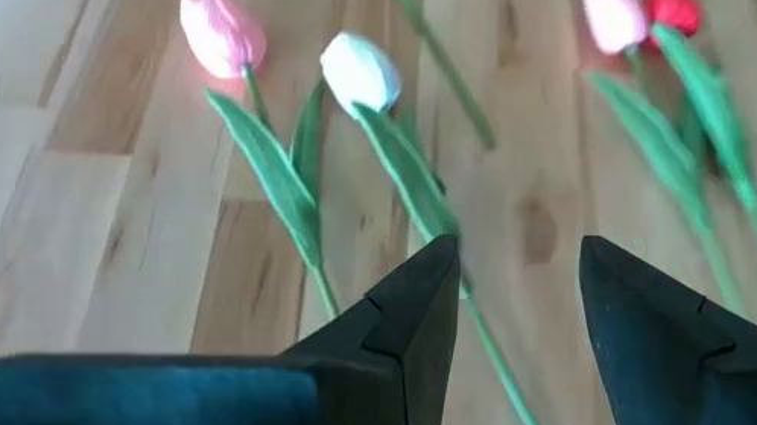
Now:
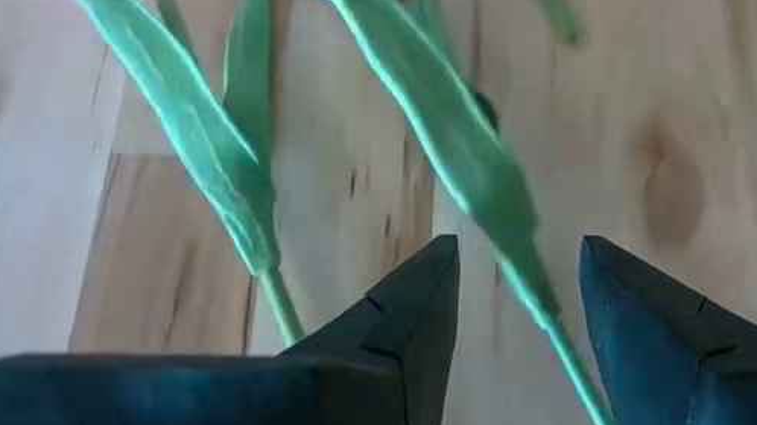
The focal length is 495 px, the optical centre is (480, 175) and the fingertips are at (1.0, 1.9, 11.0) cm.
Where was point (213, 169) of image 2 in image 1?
[290, 207]
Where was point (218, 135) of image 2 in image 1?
[294, 190]
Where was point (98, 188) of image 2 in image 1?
[214, 219]
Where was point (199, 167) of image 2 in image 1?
[283, 207]
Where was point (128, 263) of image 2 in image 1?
[232, 263]
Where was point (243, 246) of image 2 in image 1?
[305, 252]
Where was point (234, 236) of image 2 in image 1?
[300, 246]
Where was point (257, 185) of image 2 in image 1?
[313, 218]
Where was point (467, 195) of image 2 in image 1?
[428, 232]
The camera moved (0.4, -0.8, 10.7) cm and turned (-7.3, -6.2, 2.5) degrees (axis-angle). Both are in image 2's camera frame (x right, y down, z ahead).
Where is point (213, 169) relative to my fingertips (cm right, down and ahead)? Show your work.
Match in image 1: (290, 207)
Lens distortion: small
Corrected for the turn = (290, 207) rotated by (7.3, 6.2, -2.5) degrees = (350, 151)
Disparity in x = 350 − 213 = 137 px
Pixels from centre = 350 − 480 = -130 px
Depth = (focal length × move right − pixels from centre × move ahead) / disparity = (495 × 0.4 − (-130) × 10.7) / 137 = (198 − (-1391)) / 137 = 1589 / 137 = 11.6 cm
Right of the camera = (x − centre x) × depth / focal length = (213 − 480) × 11.6 / 495 = -6.3 cm
Down from the camera = (y − centre y) × depth / focal length = (169 − 175) × 11.6 / 495 = -0.1 cm
From the fingertips = (right, down, depth) − fingertips = (-6.3, -0.1, 11.6) − (1.0, 1.9, 11.0) = (-7.3, -2.0, 0.6) cm
Between the fingers? no
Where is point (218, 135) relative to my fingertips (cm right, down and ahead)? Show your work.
Match in image 1: (294, 190)
Lens distortion: small
Corrected for the turn = (294, 190) rotated by (7.3, 6.2, -2.5) degrees = (352, 134)
Disparity in x = 352 − 218 = 134 px
Pixels from centre = 352 − 480 = -128 px
Depth = (focal length × move right − pixels from centre × move ahead) / disparity = (495 × 0.4 − (-128) × 10.7) / 134 = (198 − (-1369.6)) / 134 = 1567.6 / 134 = 11.7 cm
Right of the camera = (x − centre x) × depth / focal length = (218 − 480) × 11.7 / 495 = -6.2 cm
Down from the camera = (y − centre y) × depth / focal length = (135 − 175) × 11.7 / 495 = -0.9 cm
From the fingertips = (right, down, depth) − fingertips = (-6.2, -0.9, 11.7) − (1.0, 1.9, 11.0) = (-7.2, -2.8, 0.7) cm
Between the fingers? no
